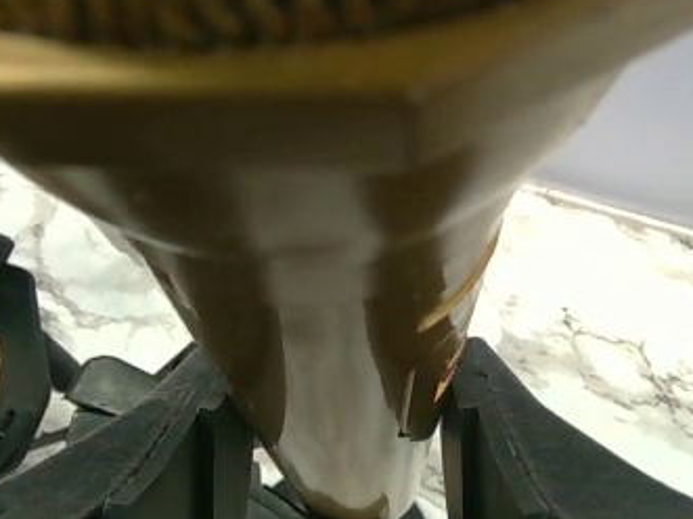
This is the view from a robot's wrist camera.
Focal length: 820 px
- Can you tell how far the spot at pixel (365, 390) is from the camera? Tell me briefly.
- Approximately 102 mm.
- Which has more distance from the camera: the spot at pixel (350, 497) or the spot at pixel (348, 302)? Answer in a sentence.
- The spot at pixel (350, 497) is farther.
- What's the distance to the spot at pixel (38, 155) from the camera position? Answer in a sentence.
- It's about 53 mm away.
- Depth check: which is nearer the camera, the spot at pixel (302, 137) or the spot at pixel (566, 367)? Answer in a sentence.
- The spot at pixel (302, 137) is closer to the camera.
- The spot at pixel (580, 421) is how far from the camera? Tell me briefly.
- Maybe 490 mm.
